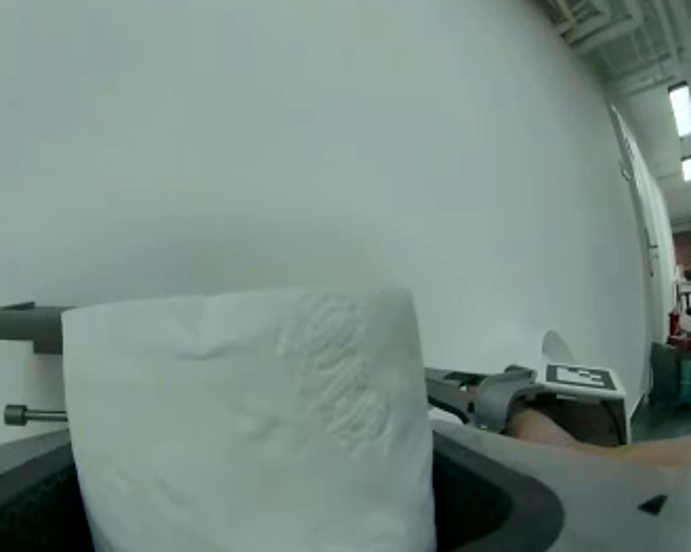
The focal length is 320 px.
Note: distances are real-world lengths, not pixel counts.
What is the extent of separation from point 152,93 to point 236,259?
0.23 m

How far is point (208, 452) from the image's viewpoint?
0.06 m

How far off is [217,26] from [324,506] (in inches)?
21.30

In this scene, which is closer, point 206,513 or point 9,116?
point 206,513

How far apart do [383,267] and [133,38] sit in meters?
0.47

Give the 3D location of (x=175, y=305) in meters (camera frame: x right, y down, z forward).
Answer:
(-0.038, 0.007, 0.064)

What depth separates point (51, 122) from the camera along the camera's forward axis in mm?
230

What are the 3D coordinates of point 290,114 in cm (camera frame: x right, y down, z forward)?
(-6.7, -22.4, 40.6)

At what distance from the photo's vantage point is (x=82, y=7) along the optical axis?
0.25m

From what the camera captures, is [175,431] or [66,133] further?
[66,133]

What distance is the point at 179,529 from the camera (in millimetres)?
55

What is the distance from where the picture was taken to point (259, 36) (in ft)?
1.31

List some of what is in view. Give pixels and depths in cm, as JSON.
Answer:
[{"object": "fat white paper roll", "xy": [244, 433], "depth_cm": 6.2}]

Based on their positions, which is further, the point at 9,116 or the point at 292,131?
the point at 292,131

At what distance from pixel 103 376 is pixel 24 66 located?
0.45m

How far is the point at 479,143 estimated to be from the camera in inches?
26.67

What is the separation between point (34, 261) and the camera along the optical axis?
0.21 m

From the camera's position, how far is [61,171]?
0.771 feet
